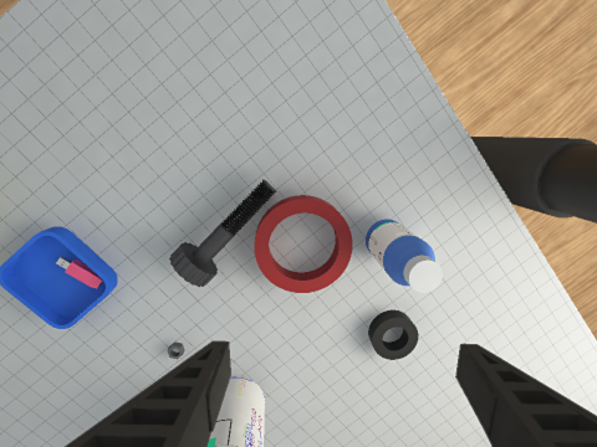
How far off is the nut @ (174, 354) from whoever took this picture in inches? 16.9 inches
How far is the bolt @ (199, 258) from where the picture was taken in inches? 14.7 inches
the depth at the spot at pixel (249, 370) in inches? 17.6 inches
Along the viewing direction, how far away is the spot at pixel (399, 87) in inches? 14.9 inches
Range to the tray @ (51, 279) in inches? 15.8 inches
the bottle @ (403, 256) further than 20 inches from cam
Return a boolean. false
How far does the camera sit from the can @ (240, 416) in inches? 15.1 inches
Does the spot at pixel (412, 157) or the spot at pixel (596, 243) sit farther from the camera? the spot at pixel (596, 243)
